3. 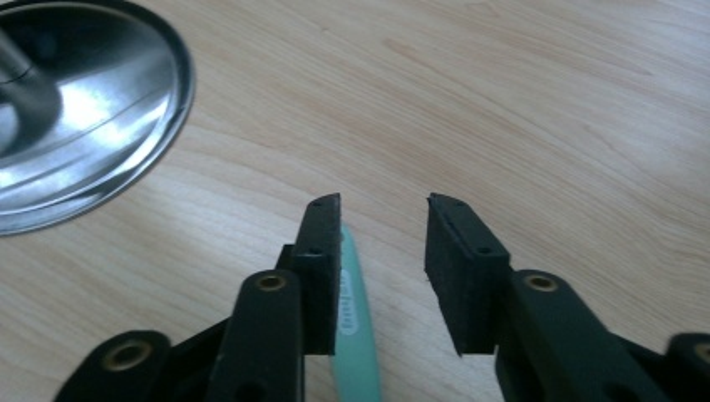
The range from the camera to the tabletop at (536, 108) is 8 inches.
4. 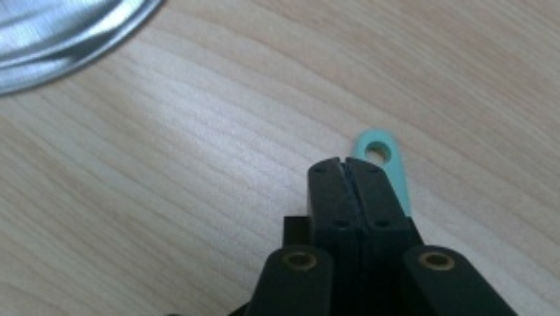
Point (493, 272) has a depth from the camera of 5 inches.
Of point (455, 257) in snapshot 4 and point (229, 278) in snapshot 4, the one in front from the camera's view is point (455, 257) in snapshot 4.
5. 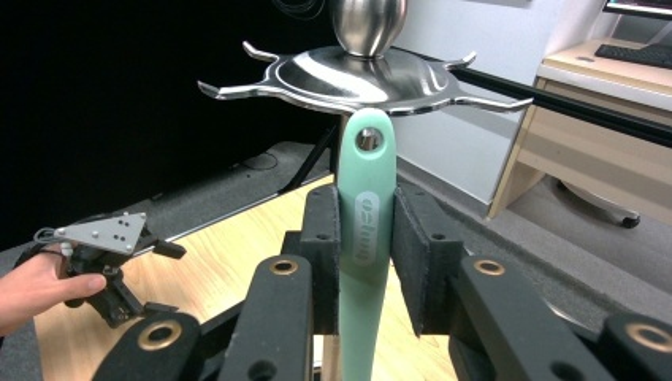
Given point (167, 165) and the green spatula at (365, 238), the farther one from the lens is point (167, 165).
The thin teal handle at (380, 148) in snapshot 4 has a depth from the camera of 5 inches.
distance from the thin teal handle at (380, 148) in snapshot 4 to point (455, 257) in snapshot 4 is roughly 3 inches
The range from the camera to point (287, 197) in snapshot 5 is 28 inches.
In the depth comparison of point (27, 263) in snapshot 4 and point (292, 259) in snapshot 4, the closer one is point (292, 259) in snapshot 4.
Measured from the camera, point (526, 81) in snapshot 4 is 6 inches away.
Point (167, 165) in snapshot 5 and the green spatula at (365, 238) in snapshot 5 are 65 inches apart.
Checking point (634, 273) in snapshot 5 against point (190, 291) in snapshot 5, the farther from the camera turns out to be point (634, 273) in snapshot 5.
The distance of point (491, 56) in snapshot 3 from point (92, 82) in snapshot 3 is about 8 inches.
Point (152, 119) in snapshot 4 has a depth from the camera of 5 inches.
